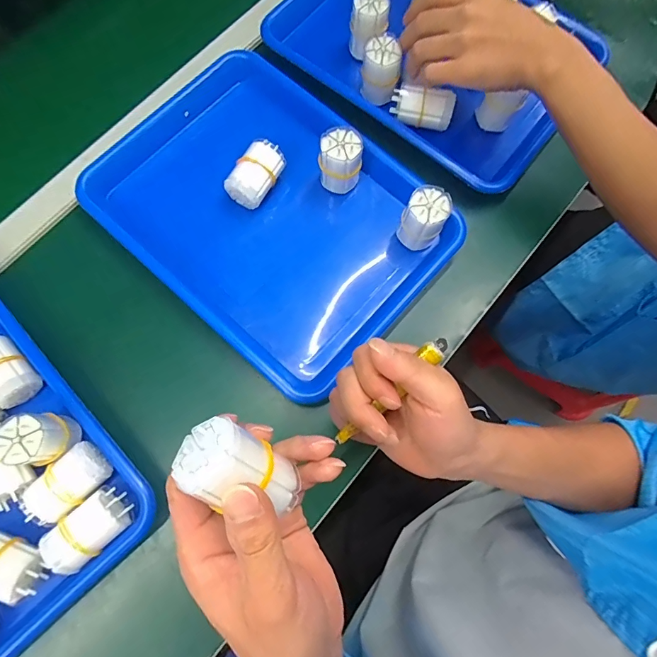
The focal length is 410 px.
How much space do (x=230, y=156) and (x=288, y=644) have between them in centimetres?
44.5

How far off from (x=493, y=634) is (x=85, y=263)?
0.479 meters

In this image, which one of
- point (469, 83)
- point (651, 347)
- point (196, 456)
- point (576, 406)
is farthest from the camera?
point (576, 406)

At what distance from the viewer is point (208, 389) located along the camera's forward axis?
1.366ft

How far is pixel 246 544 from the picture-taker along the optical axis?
0.191 meters

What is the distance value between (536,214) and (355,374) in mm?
308

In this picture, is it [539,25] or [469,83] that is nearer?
[539,25]

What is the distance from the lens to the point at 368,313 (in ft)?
1.333

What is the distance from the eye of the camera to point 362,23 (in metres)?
0.438

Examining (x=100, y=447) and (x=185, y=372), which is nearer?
(x=100, y=447)

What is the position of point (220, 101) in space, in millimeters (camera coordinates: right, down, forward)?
(-120, -253, 462)

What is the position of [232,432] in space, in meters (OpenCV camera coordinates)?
(-0.047, 0.051, 0.203)

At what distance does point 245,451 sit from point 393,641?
0.321m

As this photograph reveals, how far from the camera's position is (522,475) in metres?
0.326

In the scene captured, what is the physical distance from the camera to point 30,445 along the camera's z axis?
12.65 inches

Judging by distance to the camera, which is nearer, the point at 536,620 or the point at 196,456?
the point at 196,456

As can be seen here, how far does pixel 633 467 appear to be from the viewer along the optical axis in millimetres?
344

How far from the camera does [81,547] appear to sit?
320 mm

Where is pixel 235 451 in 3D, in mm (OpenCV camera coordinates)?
(-45, 59, 200)

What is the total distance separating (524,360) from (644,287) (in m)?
0.269

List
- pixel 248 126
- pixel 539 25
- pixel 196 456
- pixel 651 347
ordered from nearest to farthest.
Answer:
pixel 196 456, pixel 539 25, pixel 248 126, pixel 651 347

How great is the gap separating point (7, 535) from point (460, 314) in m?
0.489

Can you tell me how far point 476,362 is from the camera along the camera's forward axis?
116.7cm
